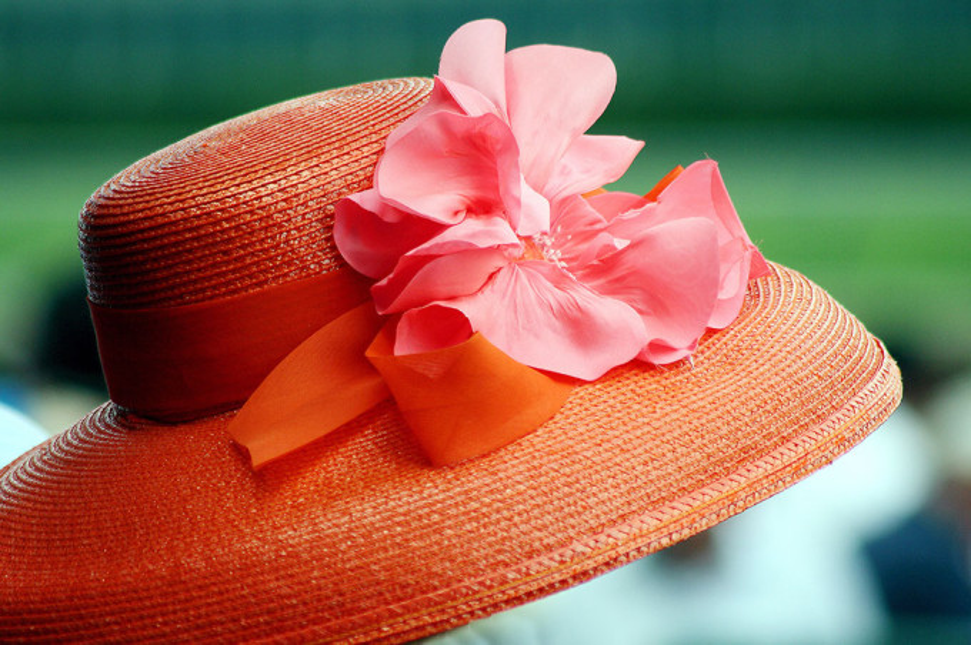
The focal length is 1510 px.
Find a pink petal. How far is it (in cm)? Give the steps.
Position in the image: (533, 321)
Opposite edges: (407, 313), (641, 330)
Size in the image = sqrt((641 - 407)**2 + (330 - 313)**2) = 235 px
Actual size ~ 9.0 cm
Distance = focal length * actual size / size in the image = 1510 * 9.0 / 235 = 57.8 cm
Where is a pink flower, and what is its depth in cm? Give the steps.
Position in the image: (536, 226)
Opposite edges: (386, 153), (737, 311)
Size in the image = sqrt((737 - 386)**2 + (311 - 153)**2) = 385 px
Actual size ~ 15.0 cm
Distance = focal length * actual size / size in the image = 1510 * 15.0 / 385 = 58.8 cm
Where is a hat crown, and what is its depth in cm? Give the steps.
Position in the image: (240, 199)
Opposite edges: (89, 281), (429, 90)
Size in the image = sqrt((429 - 89)**2 + (281 - 90)**2) = 390 px
Actual size ~ 15.4 cm
Distance = focal length * actual size / size in the image = 1510 * 15.4 / 390 = 59.6 cm
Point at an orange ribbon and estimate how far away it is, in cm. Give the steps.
Position in the image: (420, 390)
Opposite edges: (254, 393), (569, 393)
Size in the image = 569 - 254 = 315 px
Actual size ~ 11.8 cm
Distance = focal length * actual size / size in the image = 1510 * 11.8 / 315 = 56.6 cm
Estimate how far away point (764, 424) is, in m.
0.582
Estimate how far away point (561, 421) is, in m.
0.573
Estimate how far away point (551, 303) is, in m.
0.584
